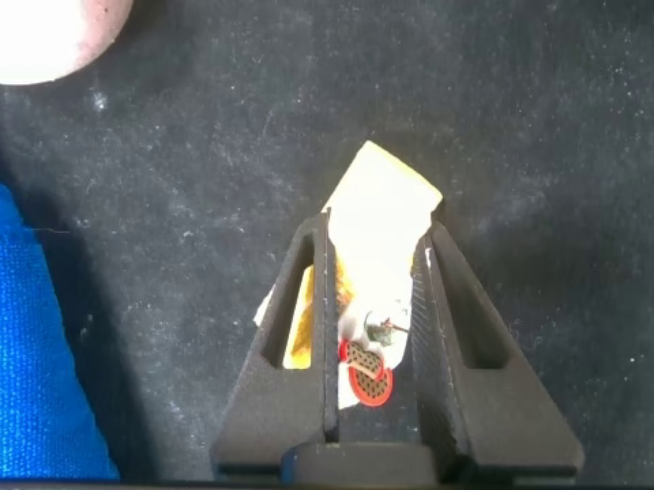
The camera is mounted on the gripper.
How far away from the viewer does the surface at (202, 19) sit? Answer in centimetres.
Around 12.2 cm.
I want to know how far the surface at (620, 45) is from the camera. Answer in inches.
Around 4.7 in.
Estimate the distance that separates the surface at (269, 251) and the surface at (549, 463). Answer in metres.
Around 0.095 m.
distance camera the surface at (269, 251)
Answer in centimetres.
Around 13.9 cm.
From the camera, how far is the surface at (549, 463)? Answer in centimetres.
Around 6.5 cm.
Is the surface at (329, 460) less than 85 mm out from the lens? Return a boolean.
True
